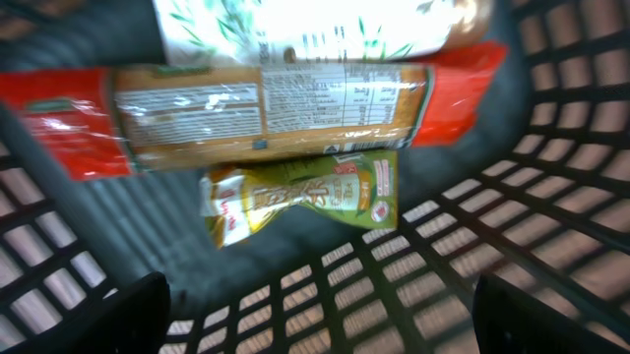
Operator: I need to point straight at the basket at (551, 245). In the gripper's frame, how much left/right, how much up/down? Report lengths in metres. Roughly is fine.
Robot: 0.14 metres to the right, 0.04 metres down
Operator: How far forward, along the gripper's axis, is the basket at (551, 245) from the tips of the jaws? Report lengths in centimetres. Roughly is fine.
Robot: 8 centimetres
